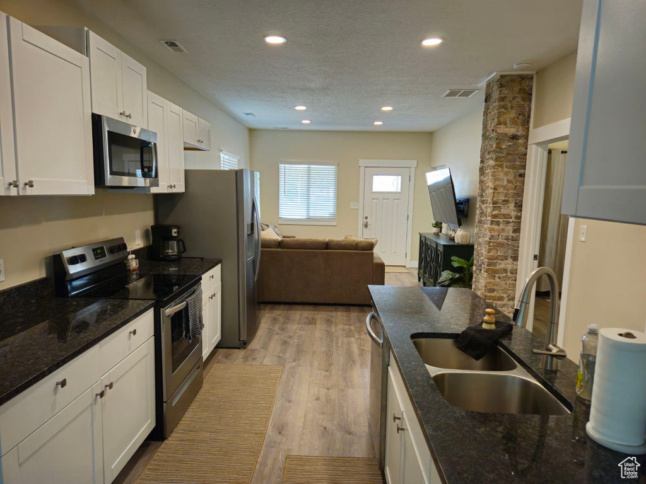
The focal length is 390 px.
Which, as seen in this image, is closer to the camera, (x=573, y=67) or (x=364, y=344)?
(x=573, y=67)

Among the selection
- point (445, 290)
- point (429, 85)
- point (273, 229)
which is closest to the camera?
point (445, 290)

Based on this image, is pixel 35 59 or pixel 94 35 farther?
pixel 94 35

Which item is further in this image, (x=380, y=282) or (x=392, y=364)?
(x=380, y=282)

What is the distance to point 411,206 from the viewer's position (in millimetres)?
7953

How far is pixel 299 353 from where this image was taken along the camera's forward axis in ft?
12.4

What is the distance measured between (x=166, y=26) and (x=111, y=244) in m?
1.60

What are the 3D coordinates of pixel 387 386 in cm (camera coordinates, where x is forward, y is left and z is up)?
(193, -32, -71)

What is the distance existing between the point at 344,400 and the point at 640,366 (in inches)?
90.6

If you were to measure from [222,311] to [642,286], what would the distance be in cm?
331

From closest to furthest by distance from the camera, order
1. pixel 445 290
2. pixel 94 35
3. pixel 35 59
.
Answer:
pixel 35 59 < pixel 94 35 < pixel 445 290

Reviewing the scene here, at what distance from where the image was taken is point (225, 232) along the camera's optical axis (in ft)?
12.1

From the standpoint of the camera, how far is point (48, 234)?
228 centimetres

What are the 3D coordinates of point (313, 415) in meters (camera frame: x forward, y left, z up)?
(2.77, 0.07, -1.23)

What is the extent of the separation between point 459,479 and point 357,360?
2.84 meters

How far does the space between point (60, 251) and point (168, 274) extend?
75 centimetres

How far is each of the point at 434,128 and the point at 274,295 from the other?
4.29m

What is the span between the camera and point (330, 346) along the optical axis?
13.0ft

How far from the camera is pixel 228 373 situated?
3.34 metres

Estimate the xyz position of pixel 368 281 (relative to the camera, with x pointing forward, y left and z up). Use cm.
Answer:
(520, -60, -52)

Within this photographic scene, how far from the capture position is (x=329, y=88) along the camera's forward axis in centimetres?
441

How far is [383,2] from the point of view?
7.72 feet

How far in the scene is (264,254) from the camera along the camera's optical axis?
16.9ft
